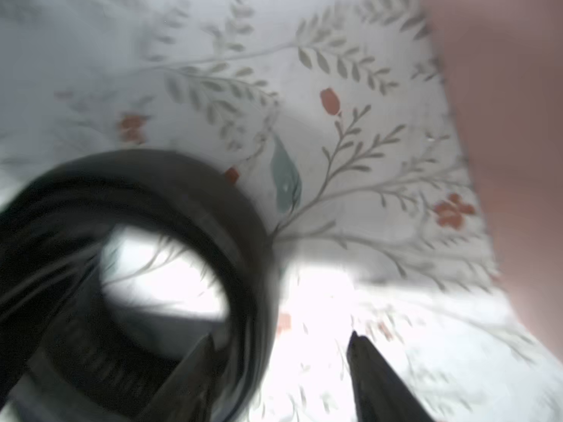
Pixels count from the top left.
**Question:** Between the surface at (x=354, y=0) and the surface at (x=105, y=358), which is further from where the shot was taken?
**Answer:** the surface at (x=105, y=358)

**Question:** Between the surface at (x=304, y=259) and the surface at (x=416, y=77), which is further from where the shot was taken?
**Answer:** the surface at (x=304, y=259)

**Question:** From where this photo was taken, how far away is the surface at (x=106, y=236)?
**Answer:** about 12.7 centimeters

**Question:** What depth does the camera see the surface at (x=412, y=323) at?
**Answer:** about 11.6 centimeters

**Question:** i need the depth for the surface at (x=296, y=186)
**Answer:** about 10.9 centimeters

